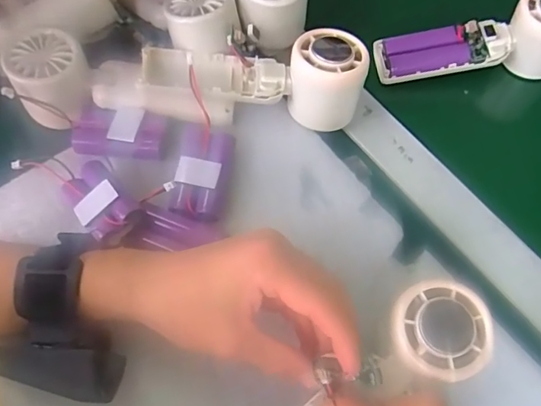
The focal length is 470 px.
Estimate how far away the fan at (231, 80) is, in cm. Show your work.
Edge pixels: (92, 78), (366, 78)
Real size ≈ 20.4 cm
Size in the image = 366 - 92 = 274 px
Distance from the camera = focal length * real size / size in the image = 470 * 20.4 / 274 = 35.0 cm
